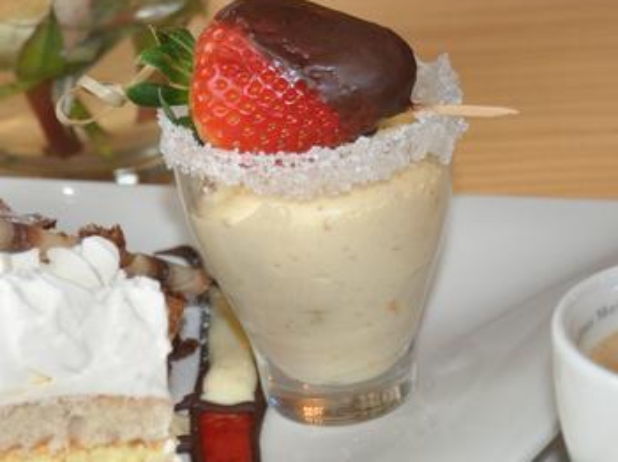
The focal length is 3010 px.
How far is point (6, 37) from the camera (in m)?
0.882
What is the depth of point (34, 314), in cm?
70.2
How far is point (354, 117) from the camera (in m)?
0.740
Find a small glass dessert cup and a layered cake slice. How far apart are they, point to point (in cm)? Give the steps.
Small glass dessert cup: pixel (327, 251), depth ~ 75.1 cm
Layered cake slice: pixel (22, 422), depth ~ 70.4 cm
Difference across the image ~ 8.3 cm
Depth difference = 75.1 - 70.4 = 4.7 cm
Distance = sqrt(difference across the image**2 + depth difference**2) = sqrt(8.3**2 + 4.7**2) = 9.5 cm
